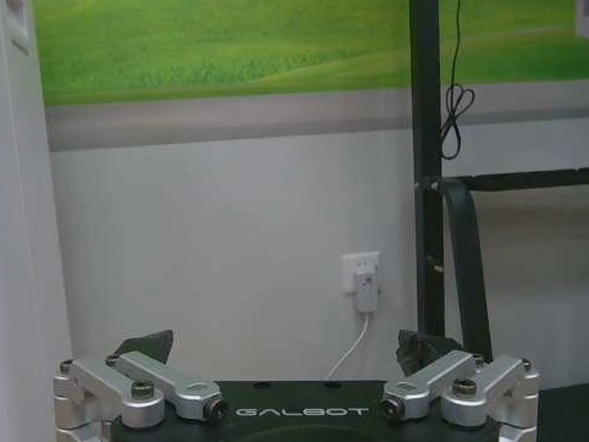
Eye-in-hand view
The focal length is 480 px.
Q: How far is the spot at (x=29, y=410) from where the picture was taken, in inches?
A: About 21 inches.
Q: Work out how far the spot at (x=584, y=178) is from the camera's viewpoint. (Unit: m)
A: About 0.78 metres.
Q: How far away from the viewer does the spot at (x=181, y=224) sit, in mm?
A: About 950 millimetres.
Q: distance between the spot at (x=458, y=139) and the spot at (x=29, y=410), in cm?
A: About 83 centimetres.
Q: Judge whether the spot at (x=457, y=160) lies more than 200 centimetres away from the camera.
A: Nope.
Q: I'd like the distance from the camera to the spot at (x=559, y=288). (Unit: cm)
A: About 115 centimetres.
